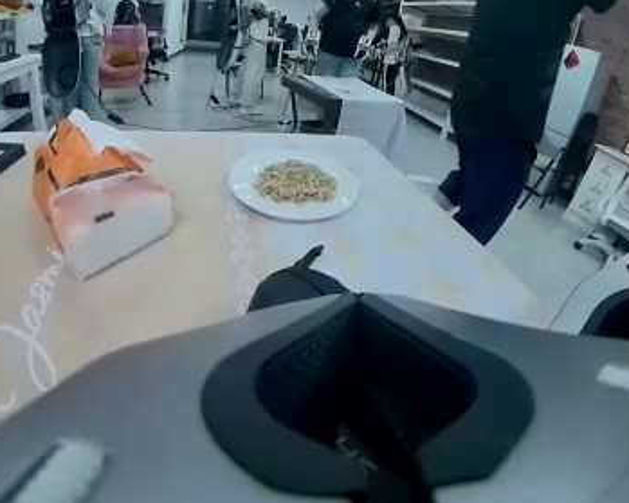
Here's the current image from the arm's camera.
Depth reading at the case @ <296, 285>? approximately 0.16m
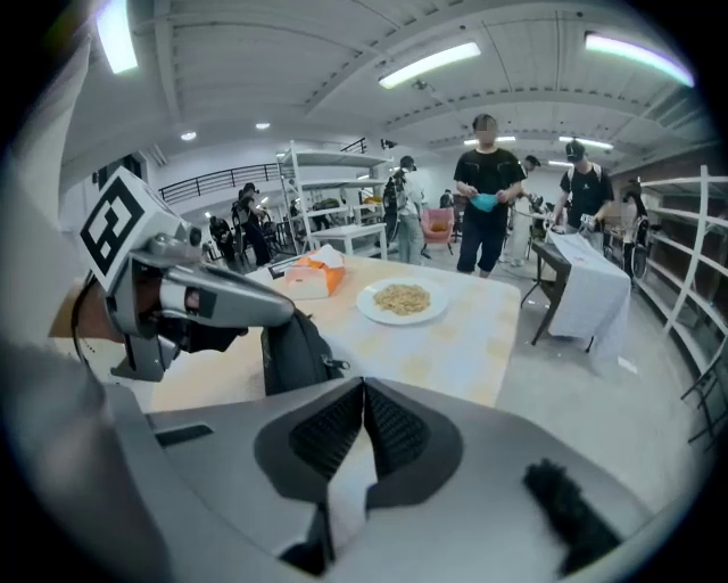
Depth reading at the case @ <298, 356>? approximately 0.13m
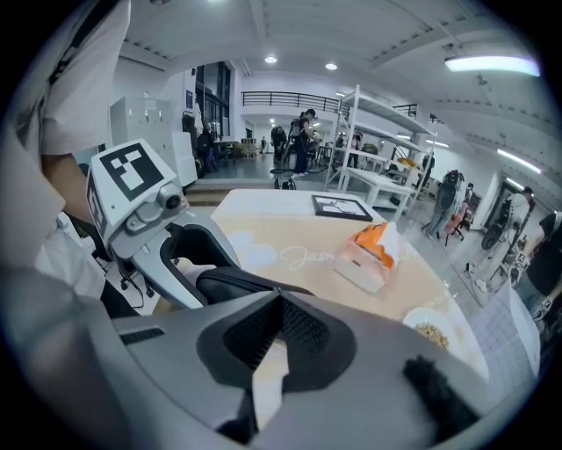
Depth reading at the case @ <233, 284>? approximately 0.12m
